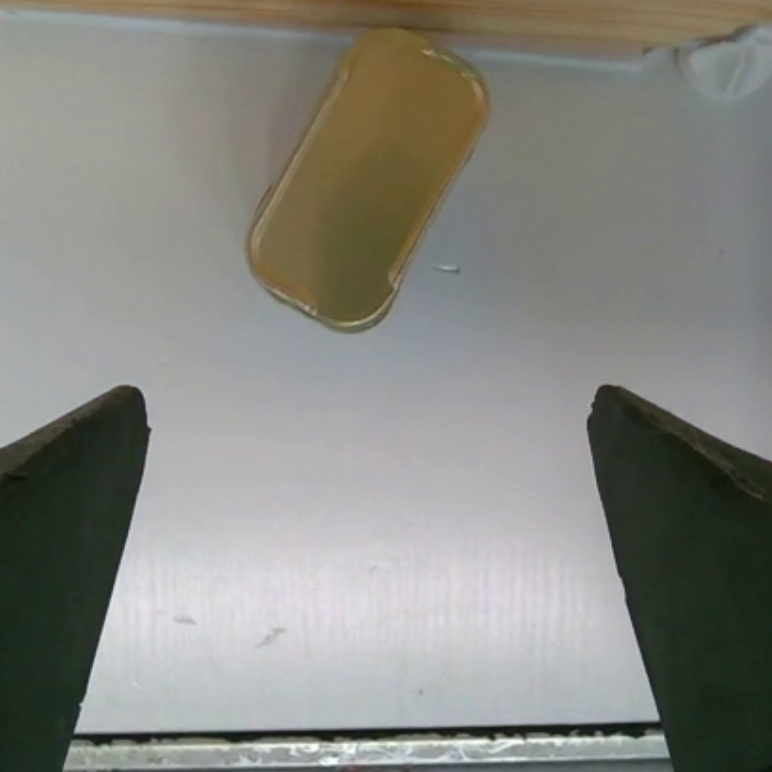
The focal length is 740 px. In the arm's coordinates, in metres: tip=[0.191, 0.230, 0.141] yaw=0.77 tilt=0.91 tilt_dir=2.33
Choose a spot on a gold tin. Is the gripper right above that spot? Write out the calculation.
Gold tin: pixel (338, 225)
Going straight down, the gripper lands at: (361, 368)
Error right in the picture ≈ -0.007 m
Error up in the picture ≈ 0.047 m
Picture right, in the arm's axes = (cos(yaw), sin(yaw)) = (cos(0.77), sin(0.77)) = (0.718, 0.696)
Picture up, in the arm's axes = (-sin(yaw), cos(yaw)) = (-0.696, 0.718)
Move = error right * picture right + error up * picture up = -0.007 * (0.718, 0.696) + 0.047 * (-0.696, 0.718) = (-0.038, 0.029) m
Target = tip + move = (0.191, 0.230) + (-0.038, 0.029) = (0.153, 0.259) m
Distance to move = sqrt((-0.038)^2 + 0.029^2) = 0.048 m
Lined up (within 0.02 m)? 0.048 >= 0.02, so no
